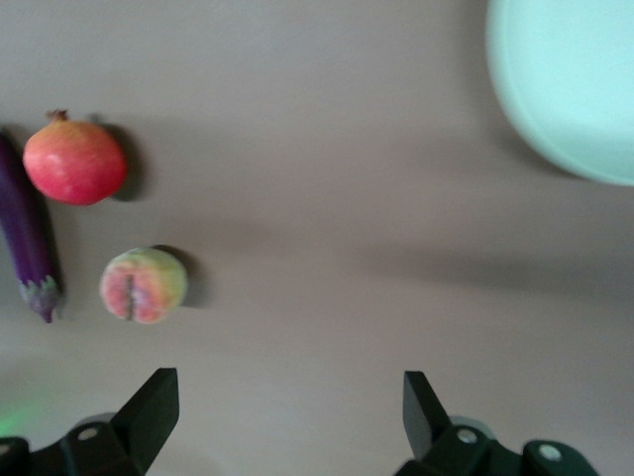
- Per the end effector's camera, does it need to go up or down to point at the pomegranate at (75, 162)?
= up
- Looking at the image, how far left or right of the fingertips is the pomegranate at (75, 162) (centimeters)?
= left by 20.0
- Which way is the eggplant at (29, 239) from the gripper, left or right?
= left
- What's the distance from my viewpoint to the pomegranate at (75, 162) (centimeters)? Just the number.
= 33.1
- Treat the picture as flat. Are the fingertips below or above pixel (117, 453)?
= above
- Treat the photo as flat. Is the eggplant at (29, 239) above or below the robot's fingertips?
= above
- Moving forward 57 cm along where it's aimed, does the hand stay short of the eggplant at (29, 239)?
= no
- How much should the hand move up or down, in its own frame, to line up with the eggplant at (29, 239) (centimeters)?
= up by 2.9
